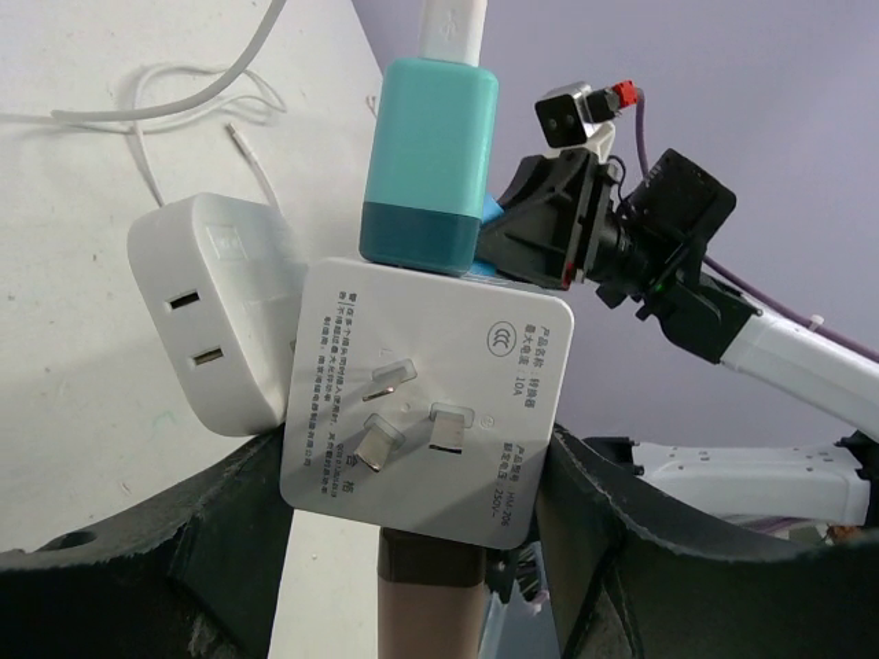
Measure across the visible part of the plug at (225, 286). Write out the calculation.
True size ≈ 5.1 cm
Edges: (188, 199), (283, 419)
Apparent size = sqrt((283 - 188)^2 + (419 - 199)^2) = 240 px
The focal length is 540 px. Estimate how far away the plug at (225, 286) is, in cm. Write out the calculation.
Distance from the camera = focal length * true size / apparent size = 540 * 5.1 / 240 = 11.5 cm
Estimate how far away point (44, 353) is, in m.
0.210
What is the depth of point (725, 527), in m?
0.073
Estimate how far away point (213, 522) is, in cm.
8.5
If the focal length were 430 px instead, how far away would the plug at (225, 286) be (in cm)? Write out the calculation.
Distance from the camera = focal length * true size / apparent size = 430 * 5.1 / 240 = 9.1 cm
